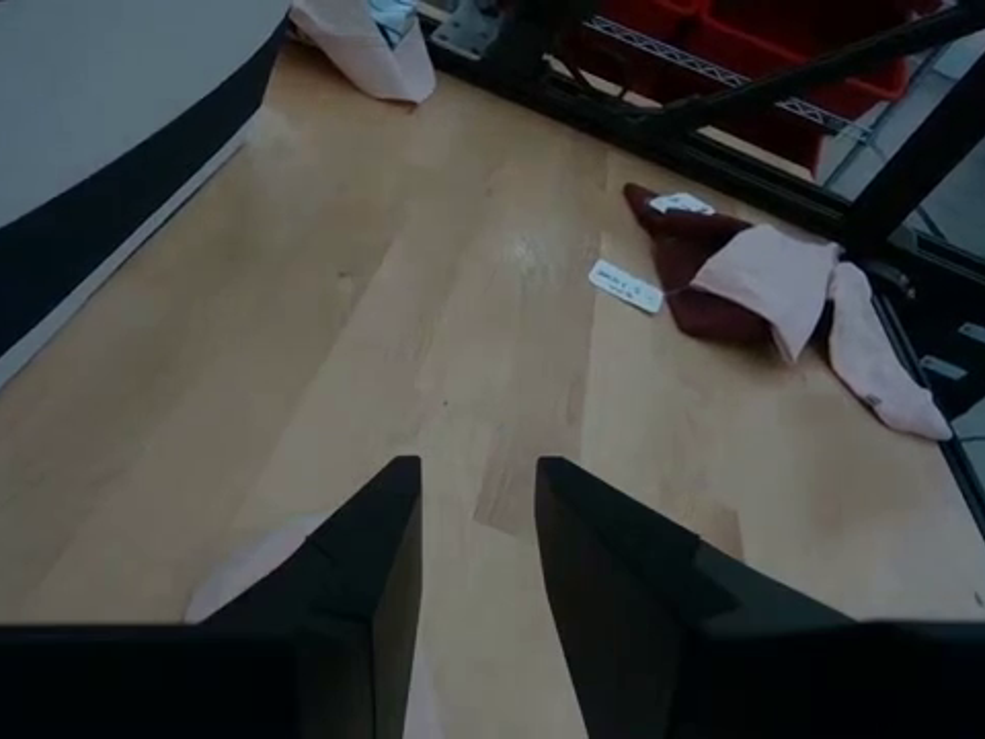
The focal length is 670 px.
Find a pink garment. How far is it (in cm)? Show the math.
Location: (774, 274)
Endpoints: (733, 241), (931, 397)
Span in the image = sqrt((931 - 733)**2 + (397 - 241)**2) = 252 px
Actual span ~ 17.1 cm
Depth = focal length * actual span / span in the image = 670 * 17.1 / 252 = 45.5 cm
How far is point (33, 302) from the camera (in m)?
0.231
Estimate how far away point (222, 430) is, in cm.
26.5
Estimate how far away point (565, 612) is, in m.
0.090
